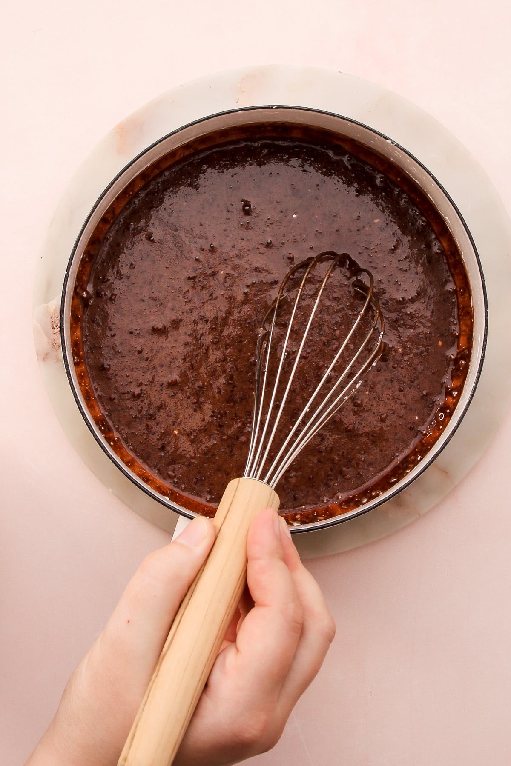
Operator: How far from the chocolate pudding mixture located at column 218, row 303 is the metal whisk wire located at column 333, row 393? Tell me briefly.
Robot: Estimated: 78 mm.
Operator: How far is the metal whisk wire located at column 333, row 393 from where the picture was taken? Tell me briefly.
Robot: Approximately 385 mm.
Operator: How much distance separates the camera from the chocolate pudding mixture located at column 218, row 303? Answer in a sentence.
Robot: That's 377 mm.
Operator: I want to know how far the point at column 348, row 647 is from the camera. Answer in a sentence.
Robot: That's 414 mm.
